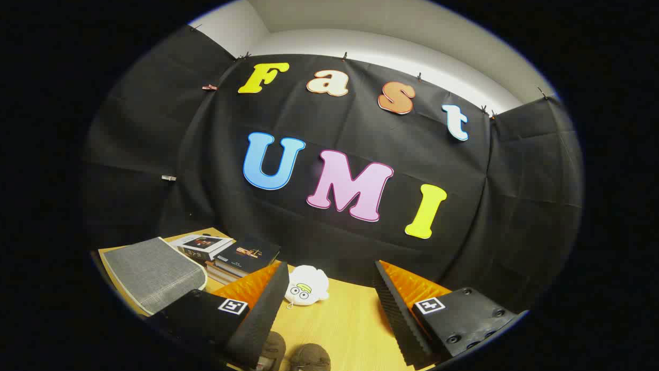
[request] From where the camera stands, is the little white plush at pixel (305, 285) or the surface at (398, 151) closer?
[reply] the little white plush at pixel (305, 285)
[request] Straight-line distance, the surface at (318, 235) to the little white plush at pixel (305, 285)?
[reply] 37.1 centimetres
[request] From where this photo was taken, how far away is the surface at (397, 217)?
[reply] 79.3 centimetres
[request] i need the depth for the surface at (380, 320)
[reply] 39.6 centimetres
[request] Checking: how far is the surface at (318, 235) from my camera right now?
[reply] 82.5 centimetres
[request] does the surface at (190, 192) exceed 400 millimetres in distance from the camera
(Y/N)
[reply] Y
